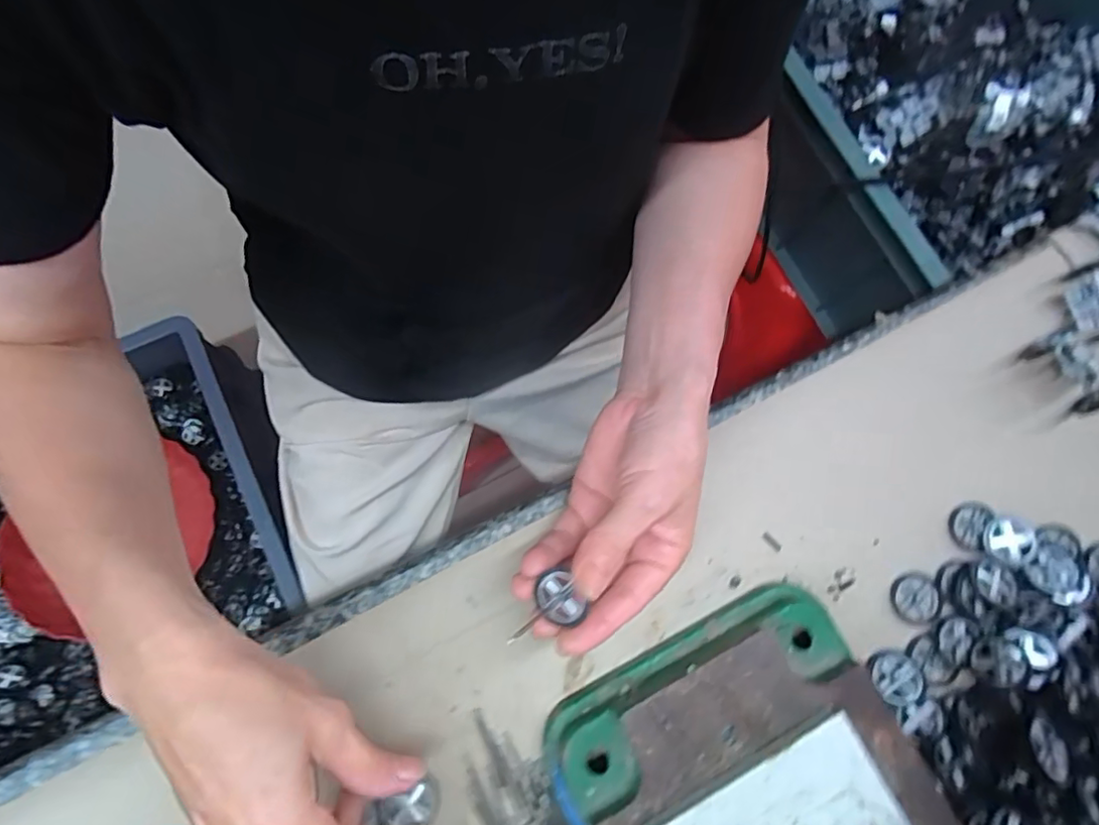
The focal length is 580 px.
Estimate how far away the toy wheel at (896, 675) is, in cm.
31.4
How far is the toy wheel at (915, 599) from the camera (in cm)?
33.1
